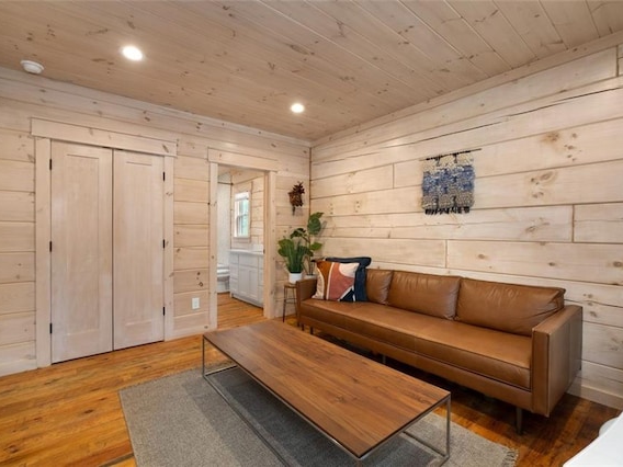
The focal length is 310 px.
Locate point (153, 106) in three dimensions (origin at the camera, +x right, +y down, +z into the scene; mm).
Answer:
(-1674, -1338, 3255)

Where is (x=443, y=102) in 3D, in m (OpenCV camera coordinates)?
(1.29, -1.28, 3.02)

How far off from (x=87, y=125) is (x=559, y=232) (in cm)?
414

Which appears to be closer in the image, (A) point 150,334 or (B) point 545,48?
(B) point 545,48

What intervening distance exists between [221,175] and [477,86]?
16.5 ft

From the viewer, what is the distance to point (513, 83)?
8.41 ft

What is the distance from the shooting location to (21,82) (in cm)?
262

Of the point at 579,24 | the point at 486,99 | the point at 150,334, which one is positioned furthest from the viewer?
the point at 150,334

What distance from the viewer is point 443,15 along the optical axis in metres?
1.92

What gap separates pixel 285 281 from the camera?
442 cm

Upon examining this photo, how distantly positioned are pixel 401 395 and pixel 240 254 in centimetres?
413

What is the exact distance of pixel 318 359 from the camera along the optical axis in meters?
2.02

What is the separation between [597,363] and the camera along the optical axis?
2.18m

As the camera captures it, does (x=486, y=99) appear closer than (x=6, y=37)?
No

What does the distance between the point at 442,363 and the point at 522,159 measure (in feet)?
5.72

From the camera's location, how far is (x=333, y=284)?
339 cm

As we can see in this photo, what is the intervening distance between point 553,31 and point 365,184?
2.11 metres

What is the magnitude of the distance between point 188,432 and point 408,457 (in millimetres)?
1284

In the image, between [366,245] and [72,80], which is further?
[366,245]

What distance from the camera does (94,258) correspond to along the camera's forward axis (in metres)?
2.97

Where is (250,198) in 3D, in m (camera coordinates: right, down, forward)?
(-1.16, -0.66, 5.87)

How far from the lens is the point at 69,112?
9.26ft

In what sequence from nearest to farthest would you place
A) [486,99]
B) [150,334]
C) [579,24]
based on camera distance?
[579,24], [486,99], [150,334]
